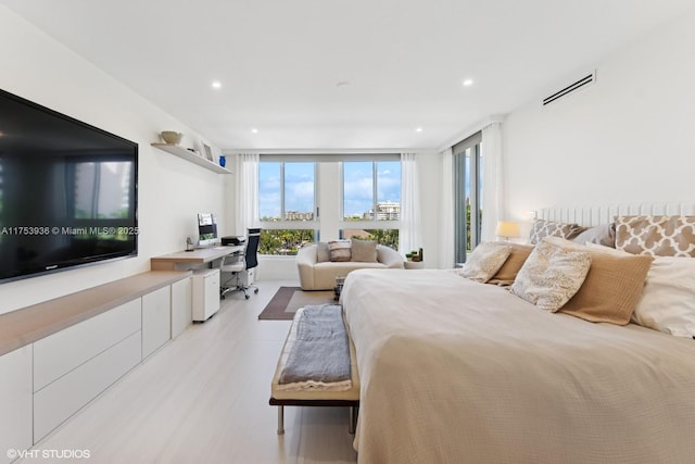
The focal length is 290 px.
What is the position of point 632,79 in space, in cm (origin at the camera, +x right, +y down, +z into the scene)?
(231, -123, 238)

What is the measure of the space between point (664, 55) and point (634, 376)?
2.48m

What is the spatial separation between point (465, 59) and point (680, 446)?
2784 mm

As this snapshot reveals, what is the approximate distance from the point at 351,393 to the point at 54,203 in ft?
7.85

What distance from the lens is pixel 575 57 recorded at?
8.46 feet

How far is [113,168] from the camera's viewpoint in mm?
2678

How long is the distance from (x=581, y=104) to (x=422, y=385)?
322cm

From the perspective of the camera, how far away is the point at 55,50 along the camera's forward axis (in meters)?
2.27

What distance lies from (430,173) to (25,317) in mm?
5999

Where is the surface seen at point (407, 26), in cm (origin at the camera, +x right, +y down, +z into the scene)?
(44, -151, 216)

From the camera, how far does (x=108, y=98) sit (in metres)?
2.81

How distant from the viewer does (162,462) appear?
4.81 ft

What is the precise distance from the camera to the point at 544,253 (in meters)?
2.04

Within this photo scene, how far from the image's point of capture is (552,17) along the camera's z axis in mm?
2062

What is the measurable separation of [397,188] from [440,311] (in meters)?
4.89

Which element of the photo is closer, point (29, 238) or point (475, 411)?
point (475, 411)

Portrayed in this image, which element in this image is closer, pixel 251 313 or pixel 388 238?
pixel 251 313

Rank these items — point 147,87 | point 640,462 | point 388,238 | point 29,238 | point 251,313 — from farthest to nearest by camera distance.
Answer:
point 388,238 > point 251,313 > point 147,87 > point 29,238 > point 640,462

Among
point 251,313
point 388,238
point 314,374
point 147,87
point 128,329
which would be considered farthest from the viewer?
point 388,238

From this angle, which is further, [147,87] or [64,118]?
[147,87]

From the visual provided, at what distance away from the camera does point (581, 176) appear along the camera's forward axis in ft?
9.46

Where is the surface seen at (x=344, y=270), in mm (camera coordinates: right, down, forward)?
(-46, 643, 4977)

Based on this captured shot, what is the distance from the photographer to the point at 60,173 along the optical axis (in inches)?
83.1
